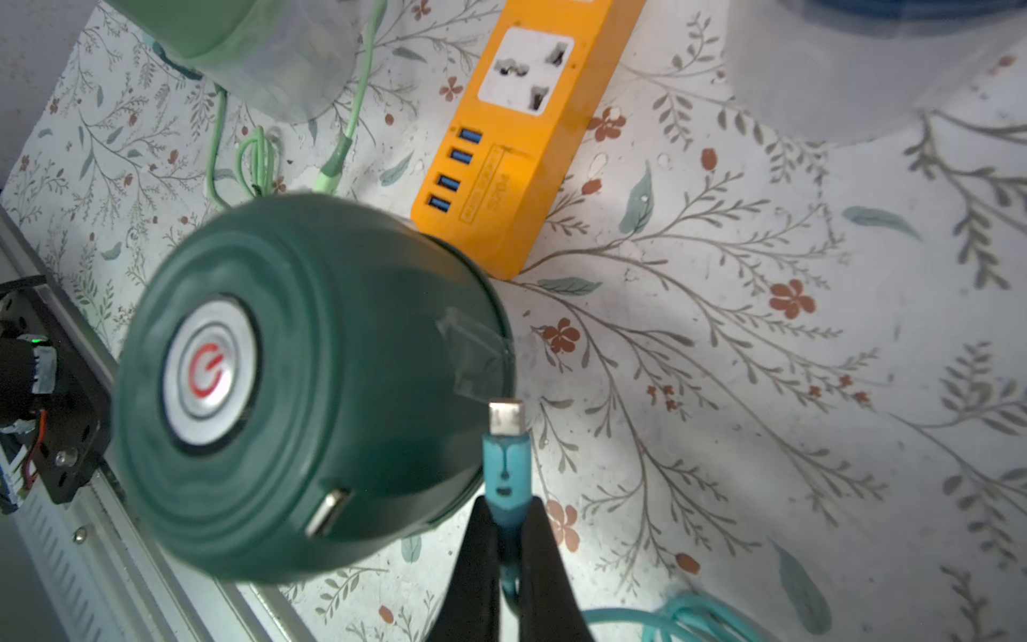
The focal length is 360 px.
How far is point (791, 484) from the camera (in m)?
0.128
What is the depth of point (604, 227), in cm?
16.4
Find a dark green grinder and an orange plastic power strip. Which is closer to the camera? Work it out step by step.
Dark green grinder: at (297, 402), depth ≈ 6.7 cm
Orange plastic power strip: at (529, 103), depth ≈ 15.3 cm
Comparison: 6.7 < 15.3
Answer: dark green grinder
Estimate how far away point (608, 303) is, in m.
0.158
